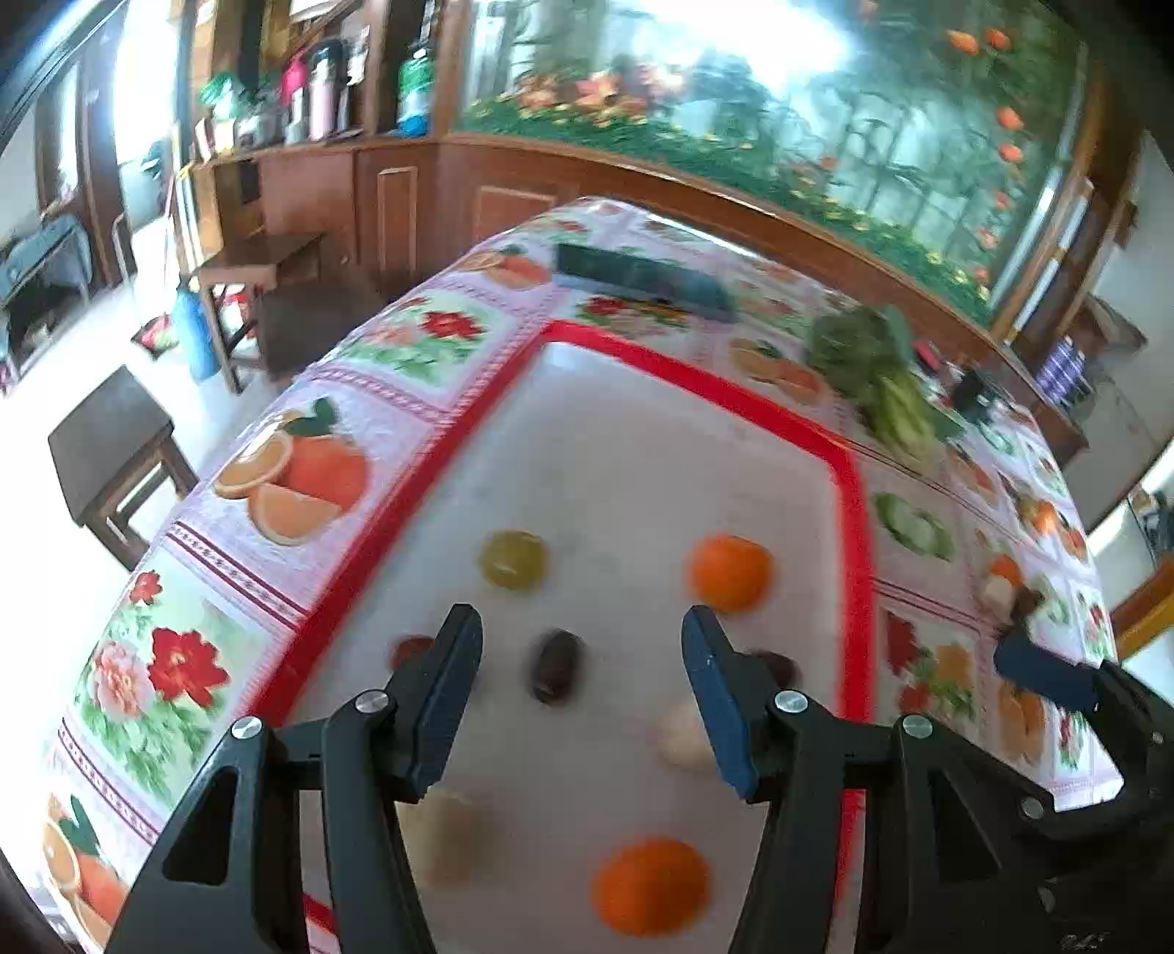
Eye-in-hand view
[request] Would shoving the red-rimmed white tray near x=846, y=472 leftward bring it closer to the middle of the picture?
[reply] yes
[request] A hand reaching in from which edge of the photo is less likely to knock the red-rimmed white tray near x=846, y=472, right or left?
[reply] left
